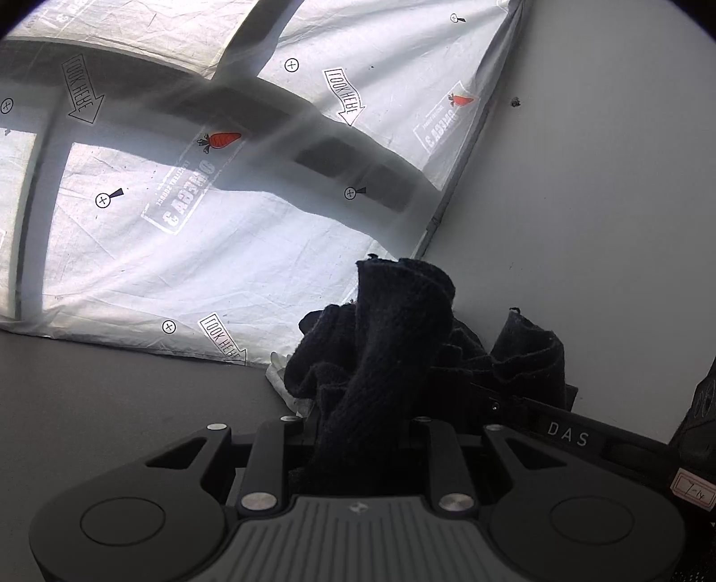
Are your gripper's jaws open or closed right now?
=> Open, with a gap between them
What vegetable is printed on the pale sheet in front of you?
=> The sheet is printed with orange-red carrots.
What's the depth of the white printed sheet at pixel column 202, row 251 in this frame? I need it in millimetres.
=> 562 millimetres.
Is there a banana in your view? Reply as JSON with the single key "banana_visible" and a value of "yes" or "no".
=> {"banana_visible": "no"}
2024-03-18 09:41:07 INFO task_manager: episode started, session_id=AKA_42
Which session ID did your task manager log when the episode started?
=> The logged session ID is AKA_42.
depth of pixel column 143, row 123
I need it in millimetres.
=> 385 millimetres.
